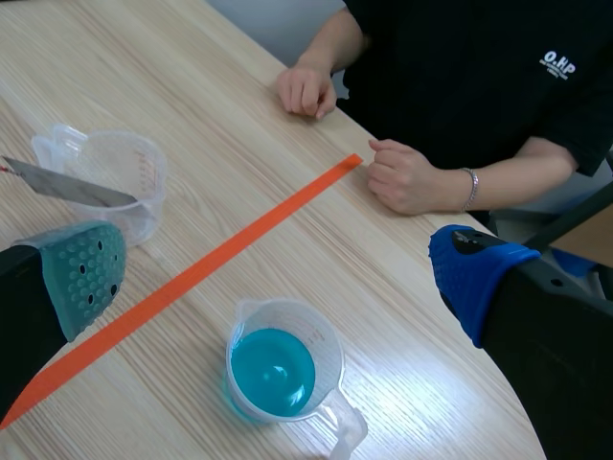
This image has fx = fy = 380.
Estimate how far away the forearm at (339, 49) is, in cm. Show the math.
Real span ≈ 7.9 cm
Edge pixels: (319, 31), (353, 62)
Span in the image = √((353 − 319)² + (62 − 31)²) = 46 px
Depth = focal length × real span / span in the image = 380 × 7.9 / 46 = 65.3 cm
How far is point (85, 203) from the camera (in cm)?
31.6
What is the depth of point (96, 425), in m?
0.295
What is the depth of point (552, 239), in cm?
124.8
